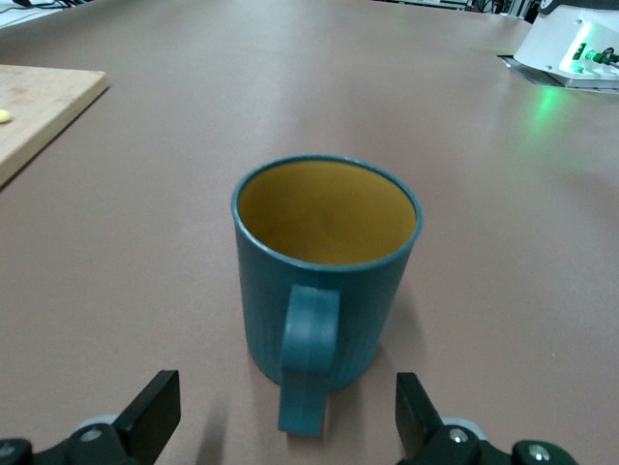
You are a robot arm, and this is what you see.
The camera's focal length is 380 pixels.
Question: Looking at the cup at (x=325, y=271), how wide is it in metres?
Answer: Roughly 0.071 meters

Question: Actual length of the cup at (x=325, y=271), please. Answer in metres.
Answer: Roughly 0.114 meters

